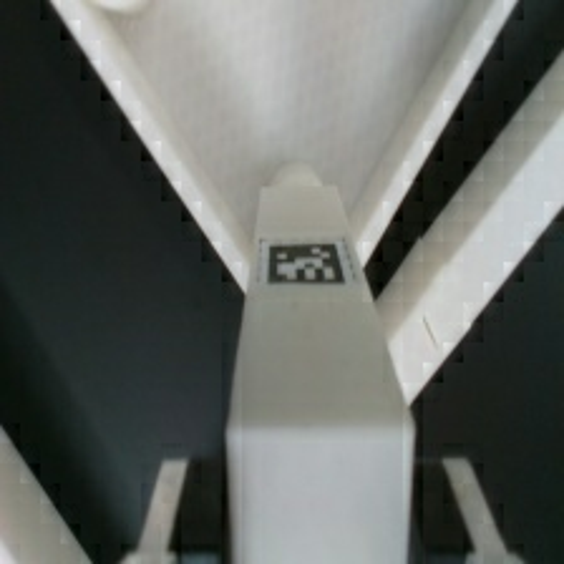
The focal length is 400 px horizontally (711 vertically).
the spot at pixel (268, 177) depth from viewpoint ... 19.4 centimeters.
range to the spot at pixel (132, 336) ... 20.5 centimeters.
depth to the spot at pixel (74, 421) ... 21.0 centimeters.
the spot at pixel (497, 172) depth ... 18.1 centimeters.
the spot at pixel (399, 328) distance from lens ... 18.1 centimeters.
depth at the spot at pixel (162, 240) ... 19.8 centimeters.
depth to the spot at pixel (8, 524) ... 19.4 centimeters.
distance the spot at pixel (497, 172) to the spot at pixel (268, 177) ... 10.5 centimeters.
